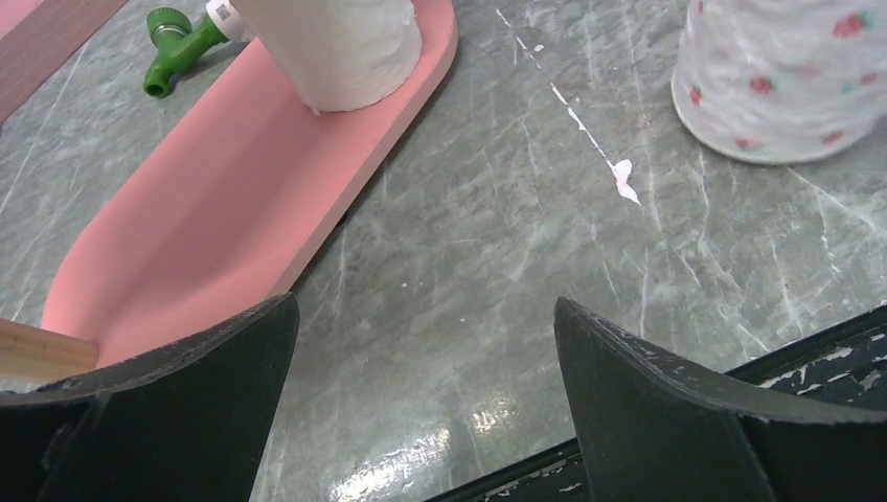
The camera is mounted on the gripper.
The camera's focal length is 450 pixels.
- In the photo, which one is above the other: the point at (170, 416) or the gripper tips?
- the gripper tips
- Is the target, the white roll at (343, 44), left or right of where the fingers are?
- left
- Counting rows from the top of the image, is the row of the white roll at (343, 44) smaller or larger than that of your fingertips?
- smaller
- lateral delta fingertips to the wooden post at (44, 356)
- left by 21.9 cm
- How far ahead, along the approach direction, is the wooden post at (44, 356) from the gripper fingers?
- 3.1 cm
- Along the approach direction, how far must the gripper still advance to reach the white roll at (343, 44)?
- 19.0 cm
